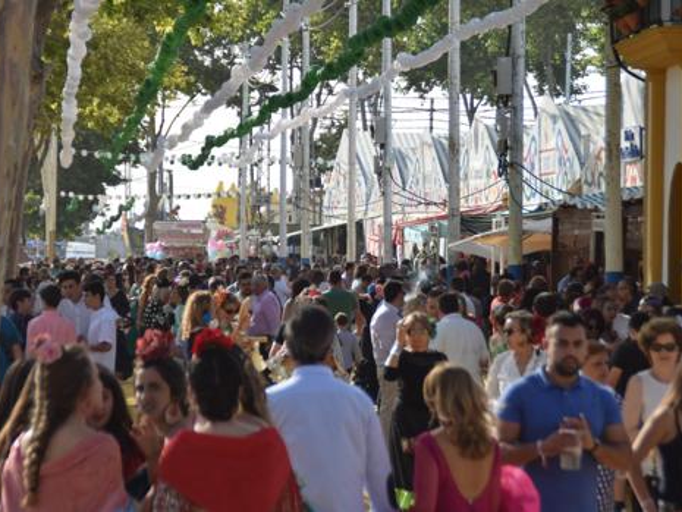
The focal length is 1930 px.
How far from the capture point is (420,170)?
60.7 m

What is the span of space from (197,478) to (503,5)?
234 feet

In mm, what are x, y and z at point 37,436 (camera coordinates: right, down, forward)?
(-1106, 657, 7036)

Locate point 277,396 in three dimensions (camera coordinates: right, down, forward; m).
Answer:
(-0.26, 0.59, 8.05)

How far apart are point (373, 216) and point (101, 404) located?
56491 mm

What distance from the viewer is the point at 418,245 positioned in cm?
5825

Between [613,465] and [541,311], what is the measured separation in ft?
18.8

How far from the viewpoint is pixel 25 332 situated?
53.3ft

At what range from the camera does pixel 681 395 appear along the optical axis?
28.8 feet

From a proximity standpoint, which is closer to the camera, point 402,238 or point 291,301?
point 291,301

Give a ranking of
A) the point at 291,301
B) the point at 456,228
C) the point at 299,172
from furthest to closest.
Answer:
the point at 299,172
the point at 456,228
the point at 291,301

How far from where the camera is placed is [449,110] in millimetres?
37437

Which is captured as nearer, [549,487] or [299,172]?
[549,487]

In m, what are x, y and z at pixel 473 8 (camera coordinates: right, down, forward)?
(5.28, -9.91, 77.25)

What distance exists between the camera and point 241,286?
21.5 meters

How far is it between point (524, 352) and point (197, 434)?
511 centimetres

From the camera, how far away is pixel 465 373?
754 centimetres

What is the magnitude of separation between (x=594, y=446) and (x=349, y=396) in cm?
106

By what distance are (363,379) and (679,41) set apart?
25.5 feet

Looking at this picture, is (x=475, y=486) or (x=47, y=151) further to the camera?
(x=47, y=151)

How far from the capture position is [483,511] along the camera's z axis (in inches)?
293

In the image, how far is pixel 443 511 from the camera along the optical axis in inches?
293

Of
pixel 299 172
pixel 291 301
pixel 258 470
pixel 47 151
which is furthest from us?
pixel 299 172
